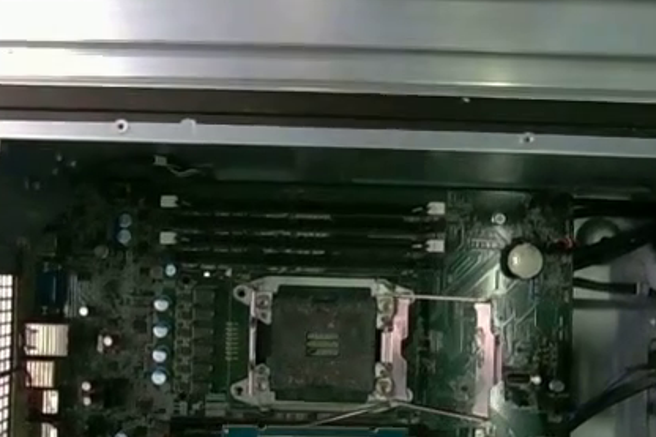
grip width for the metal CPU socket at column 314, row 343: 86mm
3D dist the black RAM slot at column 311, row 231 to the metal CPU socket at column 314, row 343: 63mm
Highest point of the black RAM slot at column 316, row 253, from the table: 22mm
